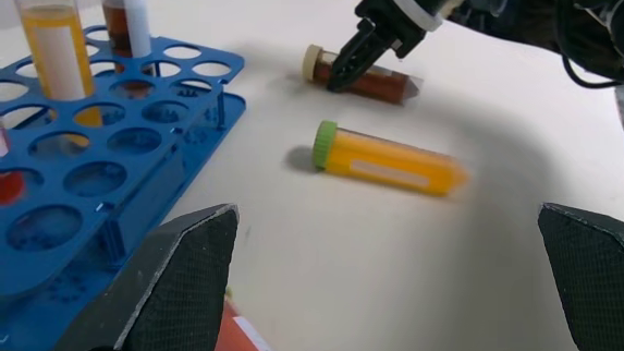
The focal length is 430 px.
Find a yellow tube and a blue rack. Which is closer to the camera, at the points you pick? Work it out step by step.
Yellow tube: at (344, 153), depth ~ 29.7 cm
Blue rack: at (102, 184), depth ~ 21.4 cm
Depths: 21.4 < 29.7
Answer: blue rack
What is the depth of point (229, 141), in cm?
32.1
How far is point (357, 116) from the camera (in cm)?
37.6
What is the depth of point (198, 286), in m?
0.08
